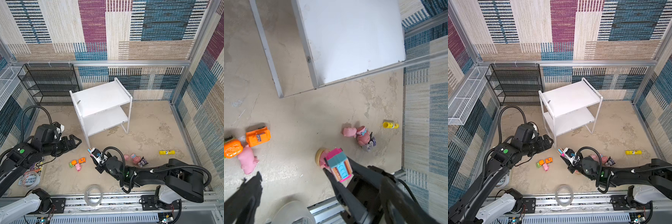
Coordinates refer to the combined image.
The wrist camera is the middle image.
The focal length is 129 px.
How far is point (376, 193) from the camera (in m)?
0.197
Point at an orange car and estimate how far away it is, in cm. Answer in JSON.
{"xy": [258, 136], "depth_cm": 25.2}
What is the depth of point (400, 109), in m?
0.675
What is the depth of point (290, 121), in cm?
32.2
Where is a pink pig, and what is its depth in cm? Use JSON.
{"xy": [248, 159], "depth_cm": 24.3}
